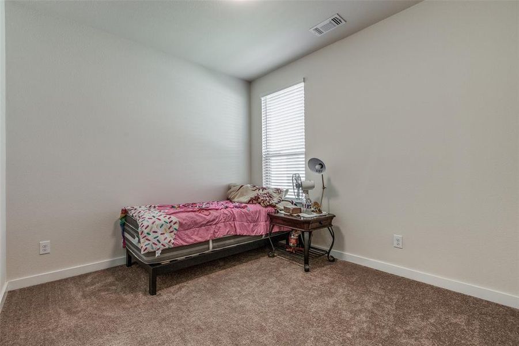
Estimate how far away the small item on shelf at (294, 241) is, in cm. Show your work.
Edge pixels: (295, 230), (291, 252)
Physical size ~ 27.6 cm
Size in pixels = sqrt((295 - 291)**2 + (252 - 230)**2) = 22 px
Focal length ~ 240 px
Distance from the camera = focal length * physical size / size in pixels = 240 * 27.6 / 22 = 301.1 cm
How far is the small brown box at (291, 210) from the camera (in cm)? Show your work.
Edge pixels: (283, 210), (301, 210)
Physical size ~ 20.8 cm
Size in pixels = 301 - 283 = 18 px
Distance from the camera = focal length * physical size / size in pixels = 240 * 20.8 / 18 = 277.3 cm
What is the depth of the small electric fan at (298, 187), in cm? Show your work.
Edge pixels: (296, 173), (298, 199)
Physical size ~ 33.1 cm
Size in pixels = sqrt((298 - 296)**2 + (199 - 173)**2) = 26 px
Distance from the camera = focal length * physical size / size in pixels = 240 * 33.1 / 26 = 305.5 cm
